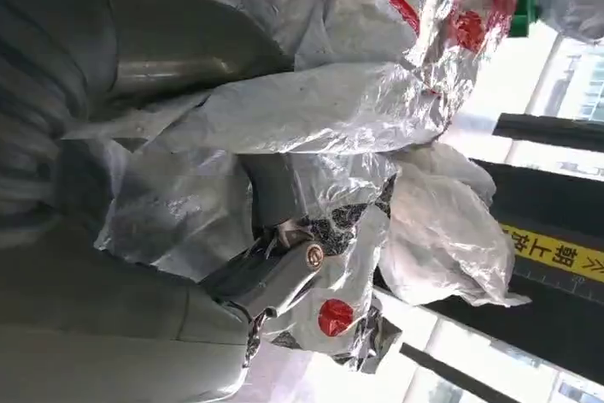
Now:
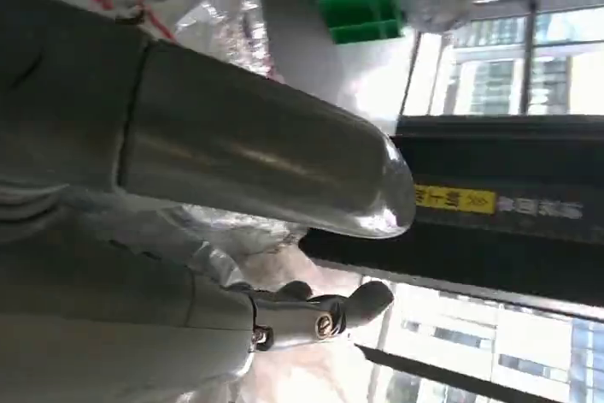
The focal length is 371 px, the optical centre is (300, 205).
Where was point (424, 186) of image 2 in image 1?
[526, 232]
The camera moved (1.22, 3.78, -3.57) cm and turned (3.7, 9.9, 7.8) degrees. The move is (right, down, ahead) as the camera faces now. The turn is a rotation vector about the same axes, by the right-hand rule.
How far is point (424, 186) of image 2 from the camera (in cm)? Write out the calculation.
In image 1: (526, 232)
Lens distortion: small
Corrected for the turn = (526, 232) rotated by (-3.7, -9.9, -7.8) degrees = (450, 229)
Disparity in y = 229 − 186 = 43 px
Pixels from centre = 229 − 205 = 24 px
Depth = (focal length × move down − pixels from centre × move ahead) / disparity = (371 × 3.78 − 24 × (-3.57)) / 43 = (1402.38 − (-85.68)) / 43 = 1488.06 / 43 = 34.6 cm
